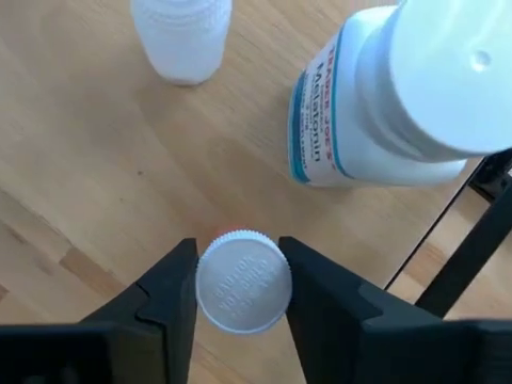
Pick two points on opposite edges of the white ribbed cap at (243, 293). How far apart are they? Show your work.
True size: about 2.8 cm
Edges: (243, 229), (243, 334)
Size in the image = 334 - 229 = 105 px
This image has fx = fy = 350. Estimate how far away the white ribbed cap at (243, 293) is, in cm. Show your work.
Distance = focal length * true size / size in the image = 350 * 2.8 / 105 = 9.3 cm
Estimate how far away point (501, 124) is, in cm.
6.8
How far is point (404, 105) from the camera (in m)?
0.068
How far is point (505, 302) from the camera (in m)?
0.309
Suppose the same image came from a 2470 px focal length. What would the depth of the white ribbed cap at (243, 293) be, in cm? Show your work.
Distance = focal length * true size / size in the image = 2470 * 2.8 / 105 = 65.9 cm
